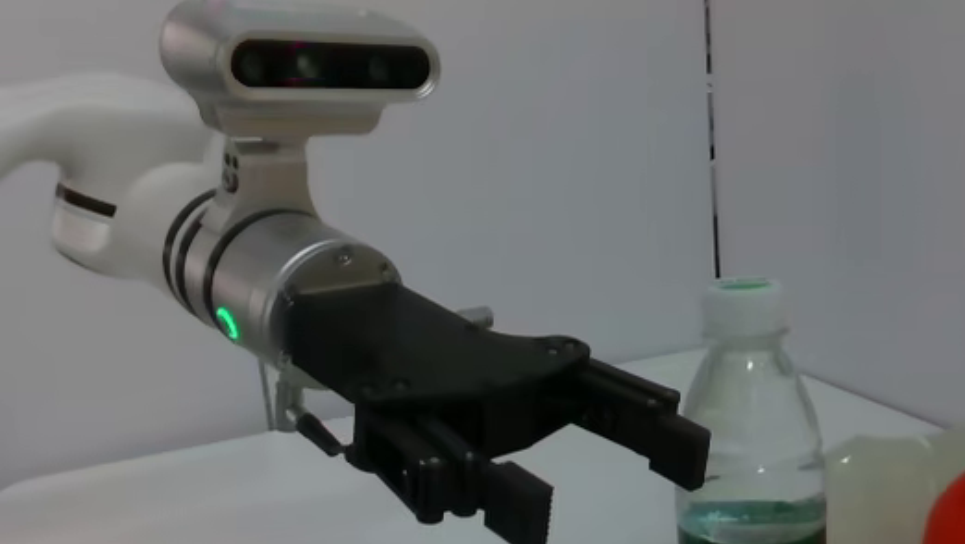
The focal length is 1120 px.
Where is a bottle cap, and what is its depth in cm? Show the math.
Position in the image: (742, 306)
Endpoints: (703, 309), (782, 304)
Apparent size = √((782 - 703)² + (309 - 304)²) = 79 px
True size ≈ 2.9 cm
Distance from the camera = focal length × true size / apparent size = 1120 × 2.9 / 79 = 41.1 cm
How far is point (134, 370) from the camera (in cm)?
84.6
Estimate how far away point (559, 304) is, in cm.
96.4
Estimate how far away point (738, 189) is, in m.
0.96
